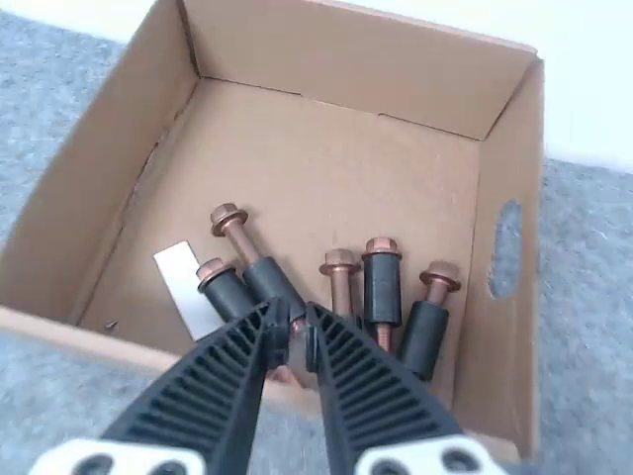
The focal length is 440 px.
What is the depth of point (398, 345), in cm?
22.1
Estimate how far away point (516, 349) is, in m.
0.171
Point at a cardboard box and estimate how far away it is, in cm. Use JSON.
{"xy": [336, 59], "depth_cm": 25.5}
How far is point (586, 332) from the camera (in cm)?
23.7
